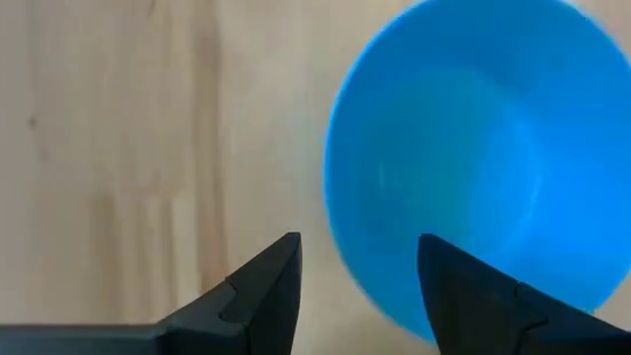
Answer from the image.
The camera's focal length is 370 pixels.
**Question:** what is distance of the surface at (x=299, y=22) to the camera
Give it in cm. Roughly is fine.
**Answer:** 16 centimetres

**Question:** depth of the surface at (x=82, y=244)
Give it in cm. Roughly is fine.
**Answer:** 15 centimetres

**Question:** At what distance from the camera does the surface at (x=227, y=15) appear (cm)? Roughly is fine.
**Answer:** 15 centimetres

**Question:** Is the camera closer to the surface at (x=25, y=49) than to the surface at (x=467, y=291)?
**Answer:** no

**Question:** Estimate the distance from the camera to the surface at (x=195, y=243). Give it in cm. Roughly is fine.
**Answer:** 15 centimetres

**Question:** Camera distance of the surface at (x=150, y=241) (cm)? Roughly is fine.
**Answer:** 15 centimetres

